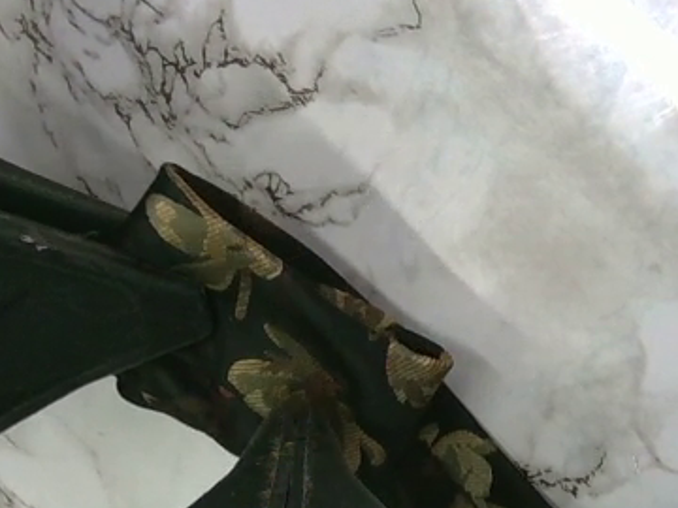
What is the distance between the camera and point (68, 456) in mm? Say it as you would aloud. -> Two hundred twelve millimetres
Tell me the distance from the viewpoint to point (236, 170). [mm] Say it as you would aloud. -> One hundred seventy-eight millimetres
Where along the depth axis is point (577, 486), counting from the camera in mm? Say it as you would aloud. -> One hundred fifty-three millimetres
